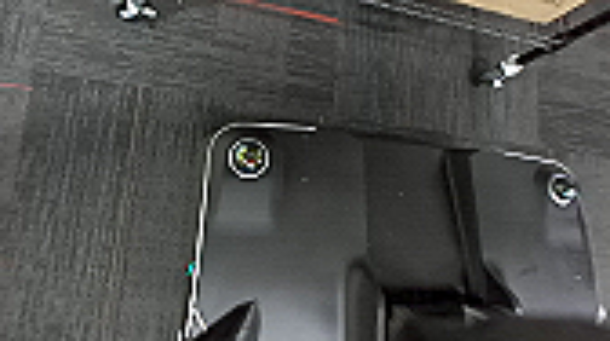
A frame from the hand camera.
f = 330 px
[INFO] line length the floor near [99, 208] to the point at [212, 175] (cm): 35.9
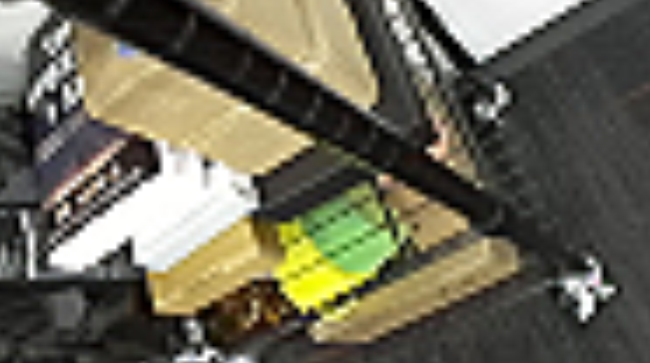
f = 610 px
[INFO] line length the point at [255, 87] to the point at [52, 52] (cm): 47.2
